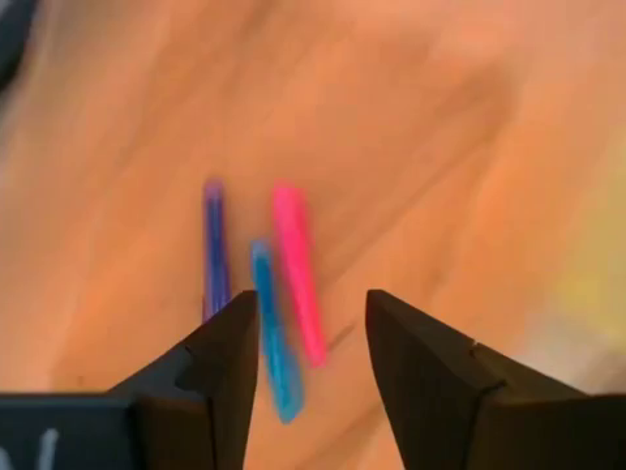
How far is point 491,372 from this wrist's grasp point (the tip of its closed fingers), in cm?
5.1

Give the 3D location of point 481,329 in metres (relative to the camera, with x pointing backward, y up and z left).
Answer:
(-0.210, -0.046, -0.081)

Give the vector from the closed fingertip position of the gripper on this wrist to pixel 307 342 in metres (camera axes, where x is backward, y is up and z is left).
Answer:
(-0.093, -0.031, 0.004)

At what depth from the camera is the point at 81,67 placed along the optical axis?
0.645ft

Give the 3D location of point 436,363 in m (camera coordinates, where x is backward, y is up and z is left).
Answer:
(-0.070, -0.021, -0.020)

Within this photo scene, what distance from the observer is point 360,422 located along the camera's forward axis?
0.692 ft

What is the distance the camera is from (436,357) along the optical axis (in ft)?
0.230

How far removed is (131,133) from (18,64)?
0.062m

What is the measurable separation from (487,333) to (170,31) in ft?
0.689

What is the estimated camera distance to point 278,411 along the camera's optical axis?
21.2 centimetres

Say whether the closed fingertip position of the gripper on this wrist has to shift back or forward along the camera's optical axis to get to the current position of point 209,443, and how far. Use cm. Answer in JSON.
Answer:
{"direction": "back", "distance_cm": 5.2}

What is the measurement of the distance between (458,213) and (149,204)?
0.150 m

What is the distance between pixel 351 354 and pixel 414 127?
0.113 metres

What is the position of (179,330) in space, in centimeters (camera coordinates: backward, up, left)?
(-20.9, -4.9, 6.8)

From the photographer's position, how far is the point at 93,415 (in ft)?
0.107

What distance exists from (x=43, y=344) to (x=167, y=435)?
212 millimetres

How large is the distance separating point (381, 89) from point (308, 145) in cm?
4.3

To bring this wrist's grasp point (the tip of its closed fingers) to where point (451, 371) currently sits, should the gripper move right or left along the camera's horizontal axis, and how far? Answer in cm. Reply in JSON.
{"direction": "right", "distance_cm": 2.0}

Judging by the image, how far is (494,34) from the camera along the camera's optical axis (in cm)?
20.1

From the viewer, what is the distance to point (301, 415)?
212mm

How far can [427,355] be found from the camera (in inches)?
2.85

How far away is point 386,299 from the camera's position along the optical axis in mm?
100
